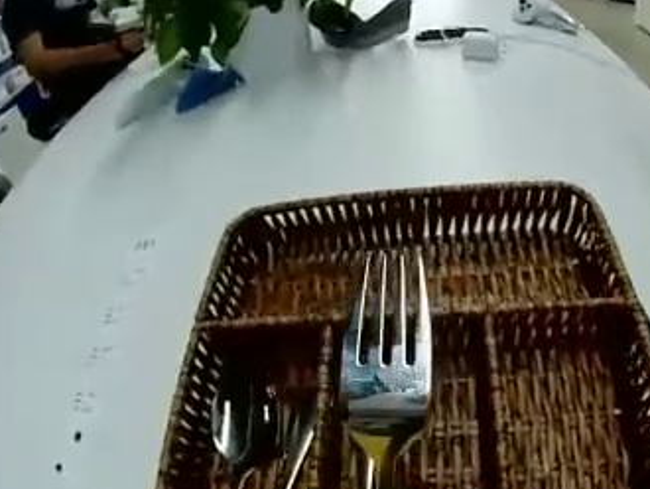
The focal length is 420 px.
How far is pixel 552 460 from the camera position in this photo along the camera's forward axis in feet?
0.558

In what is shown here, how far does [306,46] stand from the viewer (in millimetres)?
617

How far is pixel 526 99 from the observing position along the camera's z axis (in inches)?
16.69

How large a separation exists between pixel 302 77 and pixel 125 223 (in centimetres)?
33.0

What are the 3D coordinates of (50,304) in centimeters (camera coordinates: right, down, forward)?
(-31.3, 5.3, 39.3)

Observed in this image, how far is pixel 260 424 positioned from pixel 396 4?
0.596 m

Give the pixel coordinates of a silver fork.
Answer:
(387, 336)

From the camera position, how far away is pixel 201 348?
0.235m

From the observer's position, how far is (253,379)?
0.238 m

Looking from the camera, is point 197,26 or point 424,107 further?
point 197,26

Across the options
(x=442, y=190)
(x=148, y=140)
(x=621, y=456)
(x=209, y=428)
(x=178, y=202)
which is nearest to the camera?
(x=621, y=456)

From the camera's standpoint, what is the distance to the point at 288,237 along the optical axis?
31.6cm

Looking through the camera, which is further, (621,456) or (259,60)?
(259,60)

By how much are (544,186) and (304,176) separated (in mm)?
228

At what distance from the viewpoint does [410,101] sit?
46.6cm

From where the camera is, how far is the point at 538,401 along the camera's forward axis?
194 millimetres

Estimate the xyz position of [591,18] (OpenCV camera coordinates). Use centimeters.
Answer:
(203.6, -196.5, 253.0)

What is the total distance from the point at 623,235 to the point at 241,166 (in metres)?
0.380
